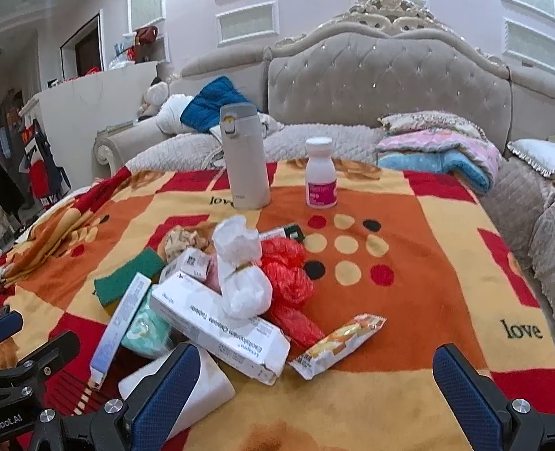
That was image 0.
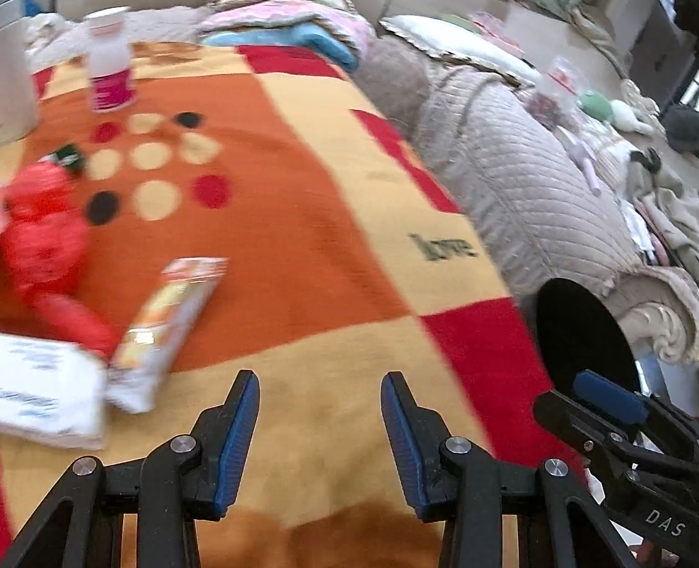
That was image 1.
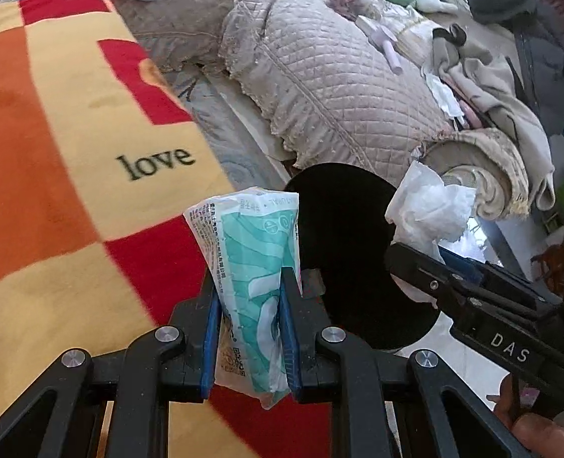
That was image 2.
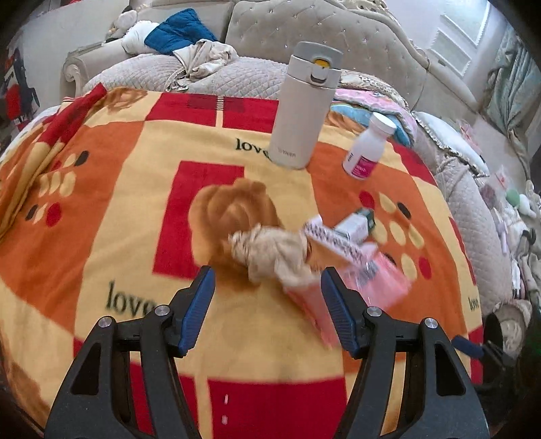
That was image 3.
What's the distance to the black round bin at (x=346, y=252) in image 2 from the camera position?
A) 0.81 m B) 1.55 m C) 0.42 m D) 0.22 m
C

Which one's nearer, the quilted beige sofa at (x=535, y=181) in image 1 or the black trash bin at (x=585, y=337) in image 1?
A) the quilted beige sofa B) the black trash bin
B

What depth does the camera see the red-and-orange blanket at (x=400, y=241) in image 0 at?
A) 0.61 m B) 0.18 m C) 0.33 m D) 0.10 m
C

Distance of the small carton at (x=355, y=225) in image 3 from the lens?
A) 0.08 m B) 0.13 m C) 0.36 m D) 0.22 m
D

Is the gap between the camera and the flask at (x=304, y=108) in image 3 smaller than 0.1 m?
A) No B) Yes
A

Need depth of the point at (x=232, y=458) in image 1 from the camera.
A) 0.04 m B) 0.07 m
B

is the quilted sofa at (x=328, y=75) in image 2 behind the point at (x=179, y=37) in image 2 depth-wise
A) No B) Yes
A

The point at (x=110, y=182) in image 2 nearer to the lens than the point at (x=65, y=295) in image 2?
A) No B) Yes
A

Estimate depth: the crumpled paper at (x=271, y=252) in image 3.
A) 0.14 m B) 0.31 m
A

